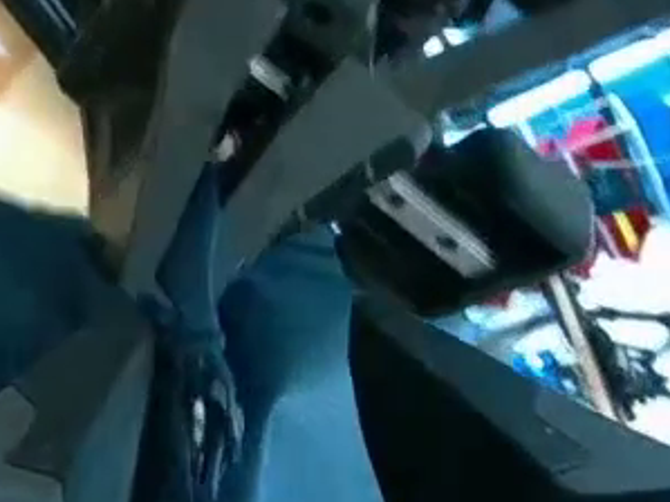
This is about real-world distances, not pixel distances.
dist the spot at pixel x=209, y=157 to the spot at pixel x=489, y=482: 8.8 centimeters
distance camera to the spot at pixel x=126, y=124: 14.0 centimeters
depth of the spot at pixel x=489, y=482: 7.2 centimeters
